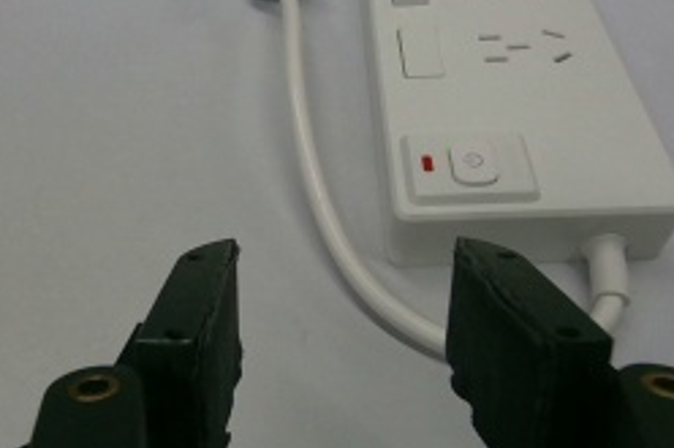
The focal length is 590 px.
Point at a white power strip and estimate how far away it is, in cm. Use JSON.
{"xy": [531, 166], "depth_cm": 18.0}
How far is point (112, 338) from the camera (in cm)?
18.4
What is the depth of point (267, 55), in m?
0.262
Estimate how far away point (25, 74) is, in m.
0.266
